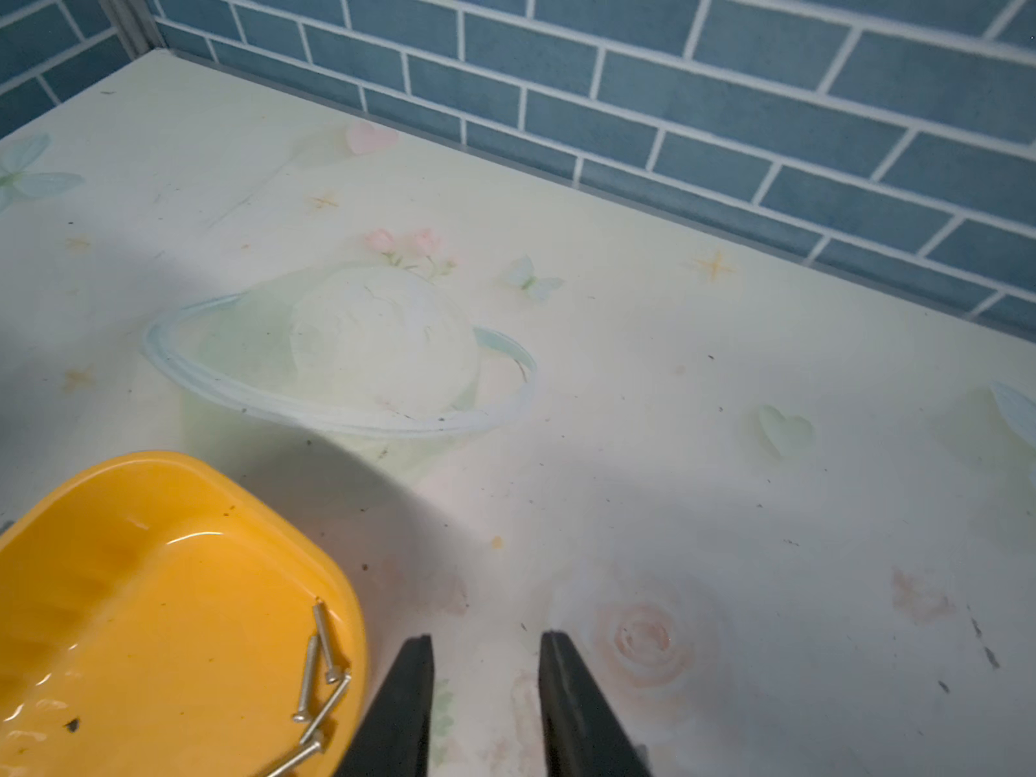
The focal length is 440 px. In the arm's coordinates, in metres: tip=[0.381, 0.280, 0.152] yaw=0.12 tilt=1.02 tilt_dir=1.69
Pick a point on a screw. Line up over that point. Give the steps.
Screw: at (311, 651)
Going straight down, the gripper lands at: (476, 676)
Error right in the picture ≈ -0.081 m
Error up in the picture ≈ 0.010 m
Picture right, in the arm's axes = (cos(yaw), sin(yaw)) = (cos(0.12), sin(0.12)) = (0.993, 0.120)
Picture up, in the arm's axes = (-sin(yaw), cos(yaw)) = (-0.120, 0.993)
Move = error right * picture right + error up * picture up = -0.081 * (0.993, 0.120) + 0.010 * (-0.120, 0.993) = (-0.082, 0.000) m
Target = tip + move = (0.381, 0.280) + (-0.082, 0.000) = (0.299, 0.280) m
Distance to move = sqrt((-0.082)^2 + 0.000^2) = 0.082 m
Lined up before the move (within 0.02 m)? 0.082 >= 0.02, so no
